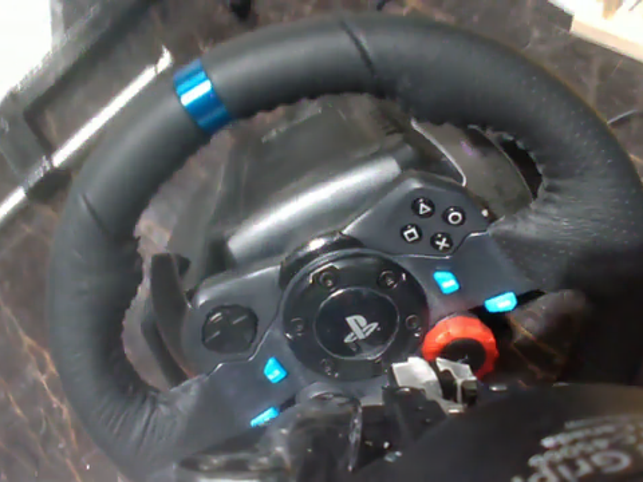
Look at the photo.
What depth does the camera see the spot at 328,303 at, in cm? 28.2 cm
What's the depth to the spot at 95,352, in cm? 26.7 cm
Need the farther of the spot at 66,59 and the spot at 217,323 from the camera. the spot at 66,59
